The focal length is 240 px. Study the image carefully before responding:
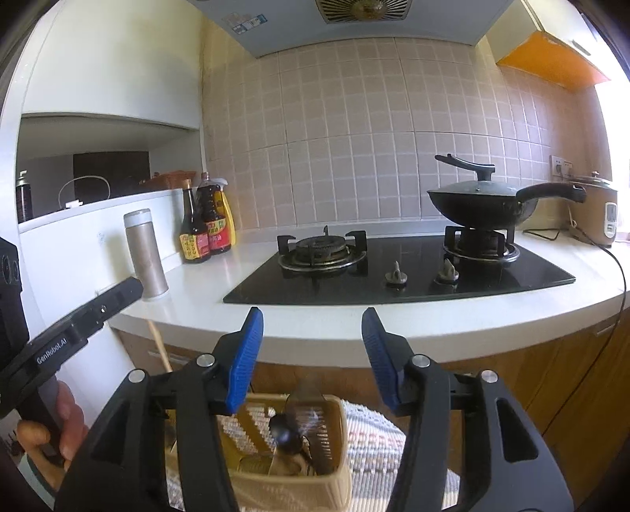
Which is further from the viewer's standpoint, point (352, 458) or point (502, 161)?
point (502, 161)

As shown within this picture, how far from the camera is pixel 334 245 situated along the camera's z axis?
57.7cm

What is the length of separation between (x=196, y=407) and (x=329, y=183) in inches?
32.49

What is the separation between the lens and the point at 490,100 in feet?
1.92

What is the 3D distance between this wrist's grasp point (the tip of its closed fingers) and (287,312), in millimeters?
250

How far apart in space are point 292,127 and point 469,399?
894 millimetres

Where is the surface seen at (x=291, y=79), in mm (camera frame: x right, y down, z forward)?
(-83, -655, 720)

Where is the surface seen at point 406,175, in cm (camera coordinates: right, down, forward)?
(31.6, -27.8, 75.7)

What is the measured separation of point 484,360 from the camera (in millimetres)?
274

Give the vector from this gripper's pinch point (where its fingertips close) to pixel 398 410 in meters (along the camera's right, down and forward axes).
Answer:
(0.026, 0.013, -0.066)

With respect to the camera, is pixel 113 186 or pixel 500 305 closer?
pixel 500 305

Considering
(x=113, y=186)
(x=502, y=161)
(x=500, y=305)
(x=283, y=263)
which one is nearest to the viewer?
(x=500, y=305)

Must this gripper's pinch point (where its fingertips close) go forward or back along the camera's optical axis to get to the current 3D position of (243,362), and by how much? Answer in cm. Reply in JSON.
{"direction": "back", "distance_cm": 4.6}

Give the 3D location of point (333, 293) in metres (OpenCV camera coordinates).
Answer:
(0.033, 0.063, 0.417)

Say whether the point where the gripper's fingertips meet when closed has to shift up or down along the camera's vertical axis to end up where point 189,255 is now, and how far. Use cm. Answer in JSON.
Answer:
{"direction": "up", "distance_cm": 4.2}

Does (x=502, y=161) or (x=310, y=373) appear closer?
(x=310, y=373)

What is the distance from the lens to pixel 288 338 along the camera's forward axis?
1.011 ft

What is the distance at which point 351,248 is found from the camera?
59.0 centimetres

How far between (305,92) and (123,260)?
2.633 feet

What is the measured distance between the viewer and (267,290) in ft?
1.51

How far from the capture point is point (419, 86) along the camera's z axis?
64.2cm

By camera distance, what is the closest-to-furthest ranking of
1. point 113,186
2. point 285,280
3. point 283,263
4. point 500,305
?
point 500,305 < point 285,280 < point 283,263 < point 113,186

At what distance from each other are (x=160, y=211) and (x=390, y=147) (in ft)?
2.58

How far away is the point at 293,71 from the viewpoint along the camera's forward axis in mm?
707

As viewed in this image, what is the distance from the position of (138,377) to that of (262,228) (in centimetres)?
87.8

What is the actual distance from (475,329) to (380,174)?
2.106ft

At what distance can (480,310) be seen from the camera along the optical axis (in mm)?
289
